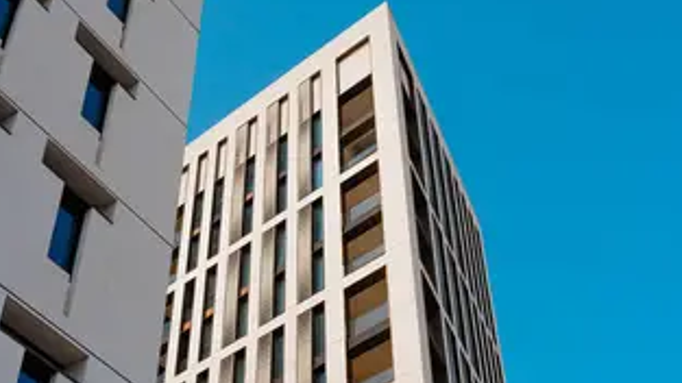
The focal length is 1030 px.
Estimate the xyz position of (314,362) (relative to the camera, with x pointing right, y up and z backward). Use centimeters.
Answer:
(-95, -625, -3754)

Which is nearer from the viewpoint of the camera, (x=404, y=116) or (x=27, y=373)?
(x=27, y=373)

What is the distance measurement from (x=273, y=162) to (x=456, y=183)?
1157 cm

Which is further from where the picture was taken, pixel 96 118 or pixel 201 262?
pixel 201 262

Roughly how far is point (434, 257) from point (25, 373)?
26.9 meters

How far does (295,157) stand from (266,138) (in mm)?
3131

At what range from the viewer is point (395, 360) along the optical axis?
3508 centimetres

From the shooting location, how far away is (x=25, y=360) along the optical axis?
1685cm

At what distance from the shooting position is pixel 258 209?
4565cm

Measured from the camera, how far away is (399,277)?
37.5 metres

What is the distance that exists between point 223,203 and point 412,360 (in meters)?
16.7

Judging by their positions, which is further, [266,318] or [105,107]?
[266,318]

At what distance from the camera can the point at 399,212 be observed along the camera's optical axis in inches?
1559

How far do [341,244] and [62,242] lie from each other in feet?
73.6

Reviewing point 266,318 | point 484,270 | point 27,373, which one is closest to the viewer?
point 27,373

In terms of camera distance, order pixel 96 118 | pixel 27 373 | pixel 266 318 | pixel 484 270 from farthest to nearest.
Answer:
pixel 484 270
pixel 266 318
pixel 96 118
pixel 27 373

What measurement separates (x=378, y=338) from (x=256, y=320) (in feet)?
21.5

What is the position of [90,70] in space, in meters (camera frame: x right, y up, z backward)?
(-5.18, 2.50, -21.30)

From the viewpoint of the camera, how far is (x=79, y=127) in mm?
20030

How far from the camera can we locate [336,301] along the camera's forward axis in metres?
38.6

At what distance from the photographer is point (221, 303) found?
43608 mm

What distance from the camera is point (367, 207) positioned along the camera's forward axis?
41.7m

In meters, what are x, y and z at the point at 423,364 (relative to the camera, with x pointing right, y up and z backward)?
(2.76, -5.77, -34.17)
